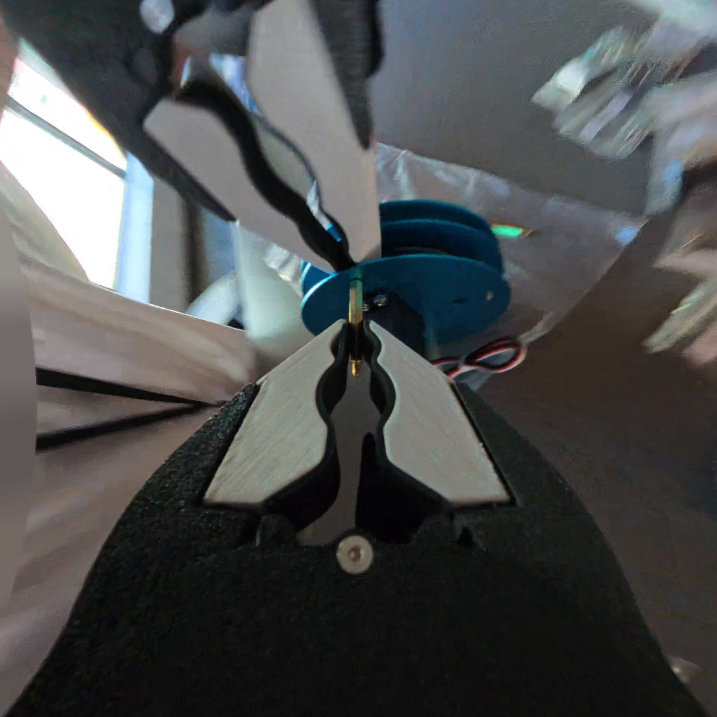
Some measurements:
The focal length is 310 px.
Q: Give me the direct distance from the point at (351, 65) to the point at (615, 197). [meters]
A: 0.200 m
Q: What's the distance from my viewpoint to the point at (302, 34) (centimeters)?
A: 8.0 cm
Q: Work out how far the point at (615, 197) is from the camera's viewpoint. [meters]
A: 0.197 m
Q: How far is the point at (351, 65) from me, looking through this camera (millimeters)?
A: 85 mm
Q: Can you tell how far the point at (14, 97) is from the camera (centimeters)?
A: 198.7 cm
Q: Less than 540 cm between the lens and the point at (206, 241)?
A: Yes
